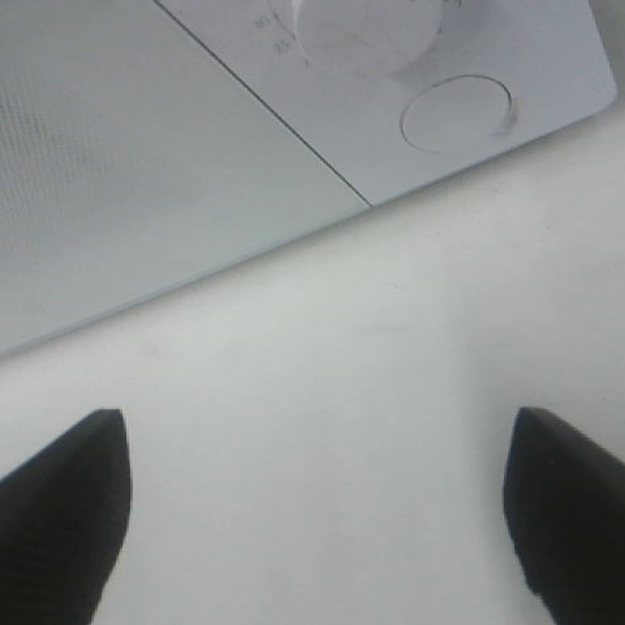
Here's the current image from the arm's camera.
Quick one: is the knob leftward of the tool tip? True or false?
false
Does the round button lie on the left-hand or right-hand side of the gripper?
I'm going with right.
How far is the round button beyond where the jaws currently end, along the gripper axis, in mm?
About 113 mm along the axis.
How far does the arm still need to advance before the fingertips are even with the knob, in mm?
Looks like 70 mm.
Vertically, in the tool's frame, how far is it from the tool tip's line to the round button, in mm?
Go 49 mm up.
